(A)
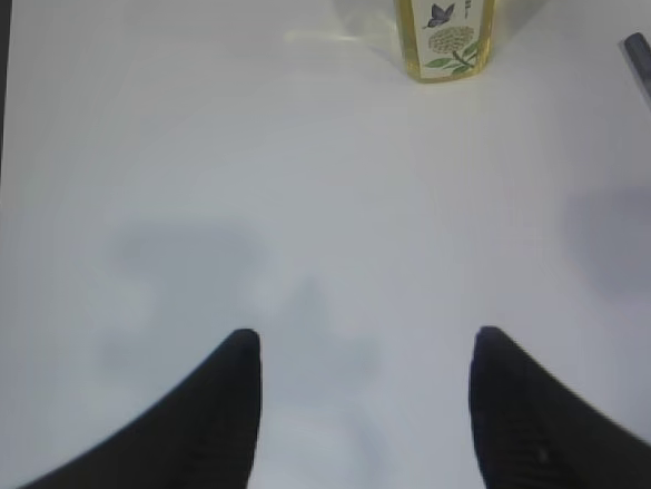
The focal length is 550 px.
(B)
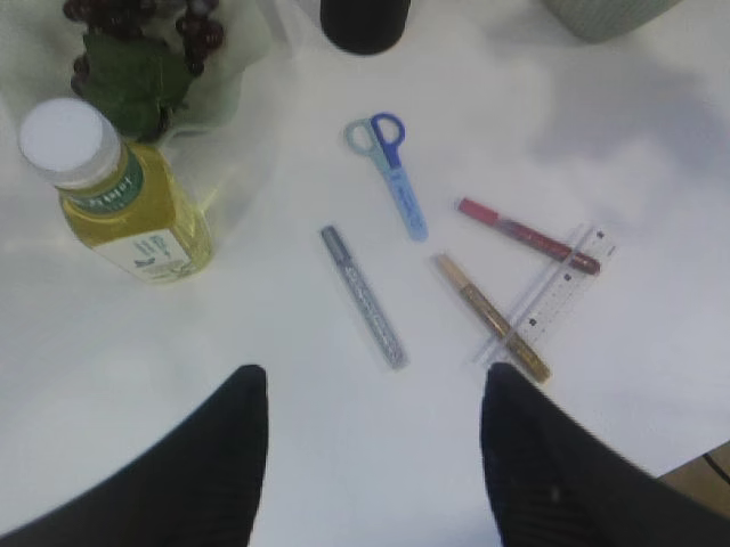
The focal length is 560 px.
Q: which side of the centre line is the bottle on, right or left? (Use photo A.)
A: Right.
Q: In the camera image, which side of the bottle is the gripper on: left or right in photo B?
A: Right.
